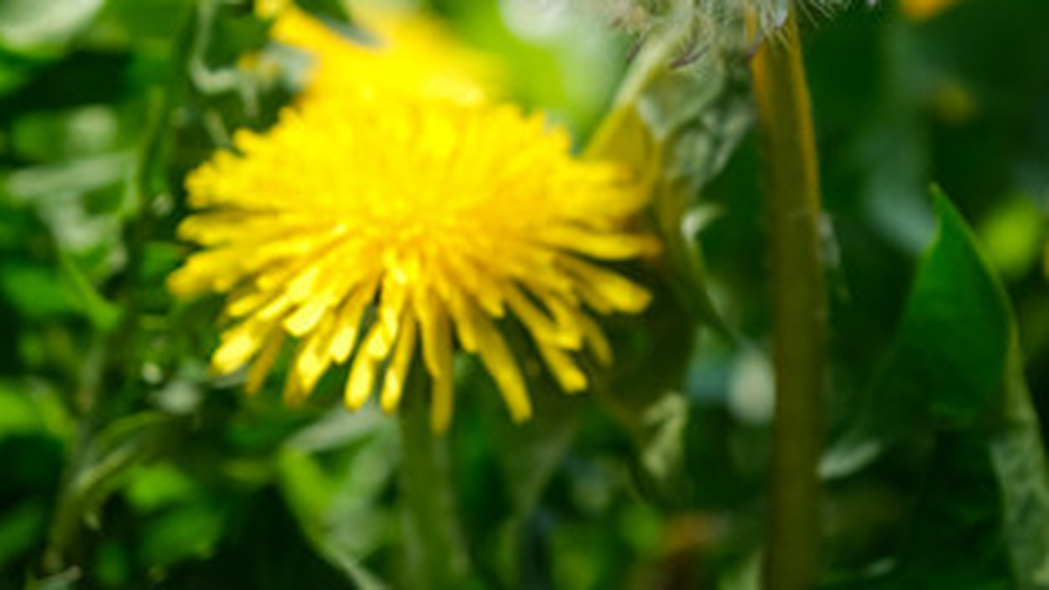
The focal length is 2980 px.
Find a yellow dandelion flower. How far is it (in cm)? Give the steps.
Location: (410, 246)
Endpoints: (179, 232), (641, 253)
Span in pixels = √((641 − 179)² + (253 − 232)²) = 462 px
Actual span ≈ 3.9 cm
Depth = focal length × actual span / span in pixels = 2980 × 3.9 / 462 = 25.2 cm
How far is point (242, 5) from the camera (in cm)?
27.6
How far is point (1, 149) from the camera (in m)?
0.30
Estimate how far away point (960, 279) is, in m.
0.26
